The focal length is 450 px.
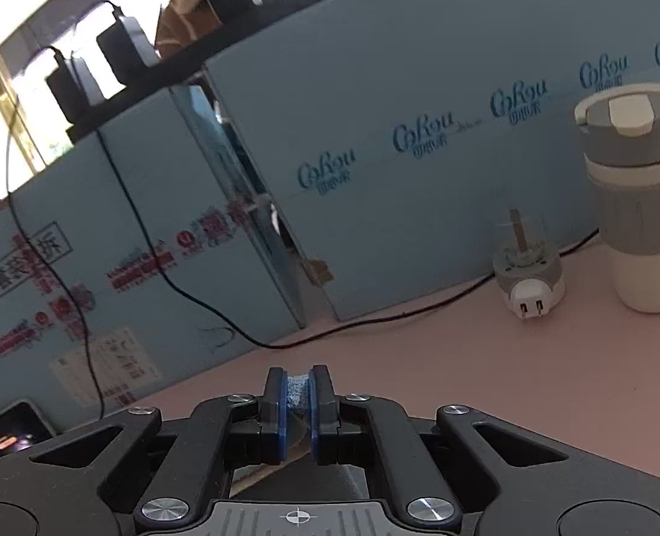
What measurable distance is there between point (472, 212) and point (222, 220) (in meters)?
0.227

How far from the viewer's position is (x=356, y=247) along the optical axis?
41.1 cm

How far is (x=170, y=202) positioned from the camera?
400 millimetres

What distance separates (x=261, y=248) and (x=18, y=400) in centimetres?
37.9

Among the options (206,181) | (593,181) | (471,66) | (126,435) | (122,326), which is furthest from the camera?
(122,326)

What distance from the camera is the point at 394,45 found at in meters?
0.326

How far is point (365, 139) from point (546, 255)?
0.571 feet

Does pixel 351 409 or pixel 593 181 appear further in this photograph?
pixel 593 181

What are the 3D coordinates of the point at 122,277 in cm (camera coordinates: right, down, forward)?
(-20.9, 1.0, 42.3)

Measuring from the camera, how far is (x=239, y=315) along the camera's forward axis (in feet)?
1.487

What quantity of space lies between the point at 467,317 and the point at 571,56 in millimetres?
243

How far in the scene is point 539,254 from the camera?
0.328 metres

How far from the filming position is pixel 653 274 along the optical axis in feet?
0.825

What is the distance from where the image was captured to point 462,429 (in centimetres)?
8.0

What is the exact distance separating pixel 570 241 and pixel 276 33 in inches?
12.62

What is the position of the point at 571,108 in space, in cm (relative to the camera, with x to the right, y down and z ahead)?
(20.8, -13.5, 32.9)

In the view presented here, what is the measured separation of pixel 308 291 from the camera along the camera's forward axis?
53.1 cm

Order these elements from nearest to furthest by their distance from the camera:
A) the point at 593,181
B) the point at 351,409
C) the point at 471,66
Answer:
the point at 351,409 → the point at 593,181 → the point at 471,66

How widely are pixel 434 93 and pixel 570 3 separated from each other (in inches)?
5.84

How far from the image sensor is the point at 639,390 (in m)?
0.229

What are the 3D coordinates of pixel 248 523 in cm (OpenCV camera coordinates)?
(-1.1, 3.5, 5.3)

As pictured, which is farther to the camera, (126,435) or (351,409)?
(351,409)

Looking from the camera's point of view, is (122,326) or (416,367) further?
(122,326)
